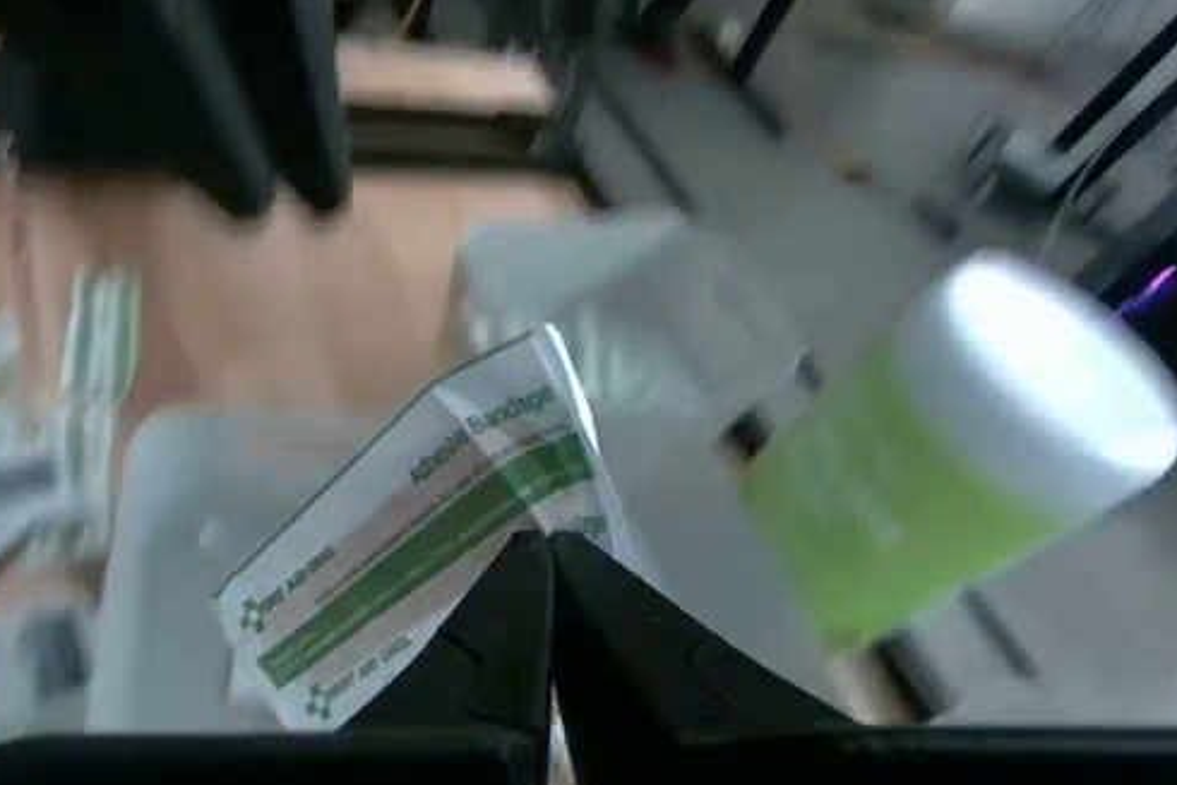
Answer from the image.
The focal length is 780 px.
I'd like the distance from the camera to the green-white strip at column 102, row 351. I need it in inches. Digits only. 16.3
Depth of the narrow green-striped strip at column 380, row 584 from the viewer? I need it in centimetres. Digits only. 12.7
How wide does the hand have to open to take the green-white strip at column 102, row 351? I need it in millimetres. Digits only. 36
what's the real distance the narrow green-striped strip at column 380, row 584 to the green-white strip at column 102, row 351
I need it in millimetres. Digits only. 349
